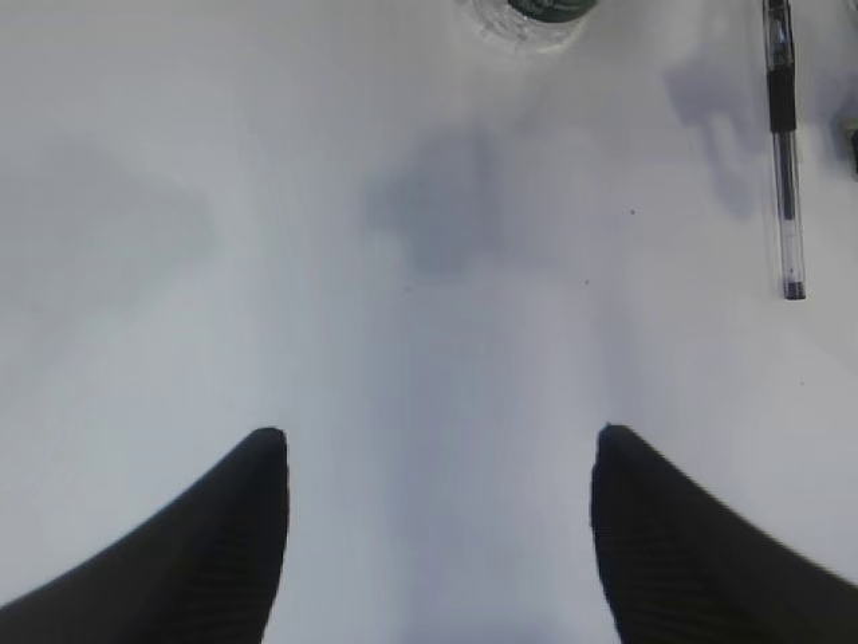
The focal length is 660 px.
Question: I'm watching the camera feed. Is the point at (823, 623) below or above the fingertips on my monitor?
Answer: Below

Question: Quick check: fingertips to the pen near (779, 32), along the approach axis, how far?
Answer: 25.0 cm

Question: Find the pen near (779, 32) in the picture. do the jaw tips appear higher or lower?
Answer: Lower

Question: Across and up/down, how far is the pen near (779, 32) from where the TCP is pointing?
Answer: Right: 16.7 cm, then up: 7.8 cm

